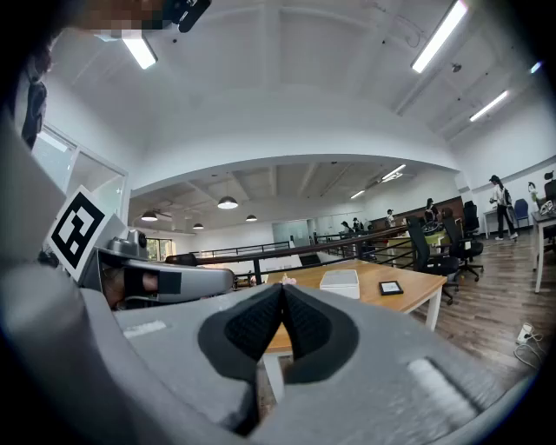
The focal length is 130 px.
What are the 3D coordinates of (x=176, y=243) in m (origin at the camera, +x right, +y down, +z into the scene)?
(-4.896, 1.106, 5.257)

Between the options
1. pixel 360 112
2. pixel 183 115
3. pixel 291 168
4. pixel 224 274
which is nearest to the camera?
pixel 224 274

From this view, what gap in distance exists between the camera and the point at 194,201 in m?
4.912

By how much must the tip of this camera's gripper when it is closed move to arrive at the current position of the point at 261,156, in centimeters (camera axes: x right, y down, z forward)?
(-24.4, -87.9, 150.1)

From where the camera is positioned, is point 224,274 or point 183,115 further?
point 183,115

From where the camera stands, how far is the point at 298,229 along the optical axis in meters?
5.620

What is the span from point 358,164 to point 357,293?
195.72 inches

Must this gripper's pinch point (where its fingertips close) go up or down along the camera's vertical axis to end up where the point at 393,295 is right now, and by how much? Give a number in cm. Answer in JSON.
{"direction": "down", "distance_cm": 32.7}

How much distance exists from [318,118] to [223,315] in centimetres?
244.1

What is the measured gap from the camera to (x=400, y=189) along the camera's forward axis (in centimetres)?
425.7

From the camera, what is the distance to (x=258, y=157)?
5.268 feet

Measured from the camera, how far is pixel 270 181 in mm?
4781

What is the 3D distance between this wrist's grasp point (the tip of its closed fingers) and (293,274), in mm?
1248

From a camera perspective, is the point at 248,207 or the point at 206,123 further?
the point at 248,207

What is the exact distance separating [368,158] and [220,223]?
562.5 centimetres

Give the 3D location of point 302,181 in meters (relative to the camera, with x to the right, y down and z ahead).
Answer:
(0.877, -1.537, 5.009)

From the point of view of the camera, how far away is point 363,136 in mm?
1775

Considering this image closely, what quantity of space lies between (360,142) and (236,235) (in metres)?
5.310

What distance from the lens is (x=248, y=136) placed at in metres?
1.626

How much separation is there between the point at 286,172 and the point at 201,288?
467.3 cm

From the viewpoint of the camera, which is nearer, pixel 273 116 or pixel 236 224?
pixel 273 116

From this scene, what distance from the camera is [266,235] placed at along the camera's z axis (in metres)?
5.605

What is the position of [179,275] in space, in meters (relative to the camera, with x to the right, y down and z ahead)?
(-0.083, 0.045, 0.088)

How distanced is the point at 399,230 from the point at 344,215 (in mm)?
4195

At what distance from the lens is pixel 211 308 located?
2.41 inches

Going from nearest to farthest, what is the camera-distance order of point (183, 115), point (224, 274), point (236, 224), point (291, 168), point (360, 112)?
1. point (224, 274)
2. point (183, 115)
3. point (360, 112)
4. point (291, 168)
5. point (236, 224)

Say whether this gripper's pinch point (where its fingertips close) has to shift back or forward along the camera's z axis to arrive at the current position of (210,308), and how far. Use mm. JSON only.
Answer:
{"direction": "back", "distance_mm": 45}
